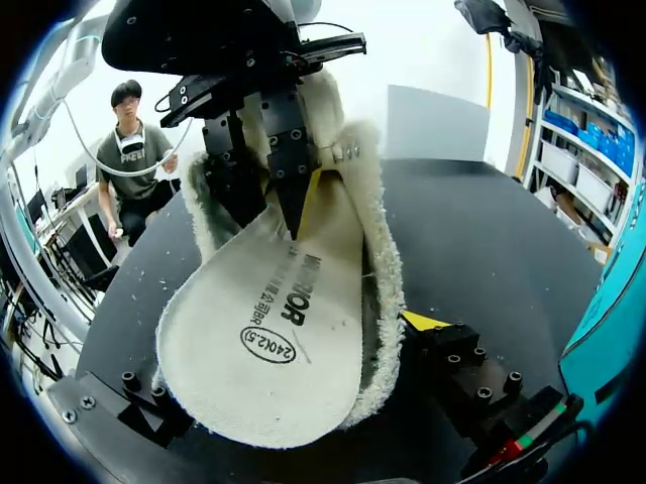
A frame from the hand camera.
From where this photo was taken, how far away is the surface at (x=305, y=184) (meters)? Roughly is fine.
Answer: 0.11 meters
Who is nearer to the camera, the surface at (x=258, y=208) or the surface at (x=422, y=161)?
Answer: The surface at (x=258, y=208)
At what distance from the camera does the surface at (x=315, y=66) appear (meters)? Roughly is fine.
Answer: 0.09 meters
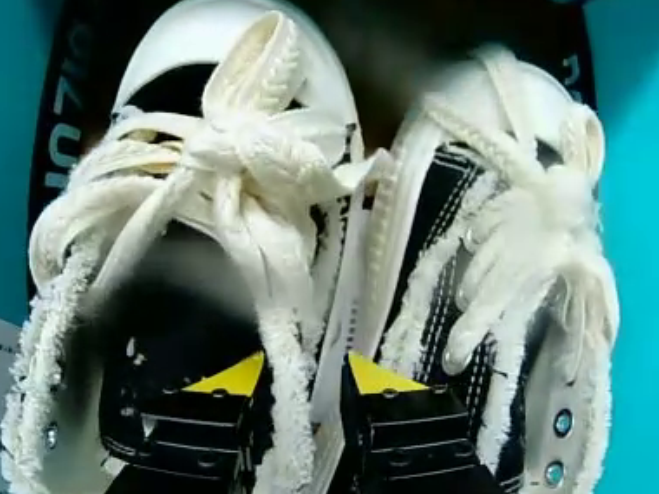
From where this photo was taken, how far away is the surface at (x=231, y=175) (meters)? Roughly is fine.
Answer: 0.08 meters
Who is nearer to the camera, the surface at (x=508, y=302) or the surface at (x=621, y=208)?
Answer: The surface at (x=508, y=302)
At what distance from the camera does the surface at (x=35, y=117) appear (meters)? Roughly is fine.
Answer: 0.10 meters
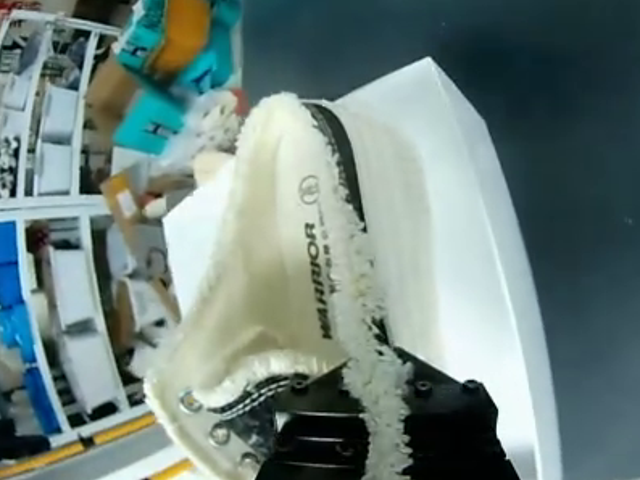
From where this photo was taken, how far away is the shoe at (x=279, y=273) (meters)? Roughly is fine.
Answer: 0.14 meters
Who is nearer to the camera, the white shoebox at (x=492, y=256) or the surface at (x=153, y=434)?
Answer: The white shoebox at (x=492, y=256)
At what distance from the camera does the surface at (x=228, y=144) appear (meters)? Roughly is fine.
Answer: 1.45 meters
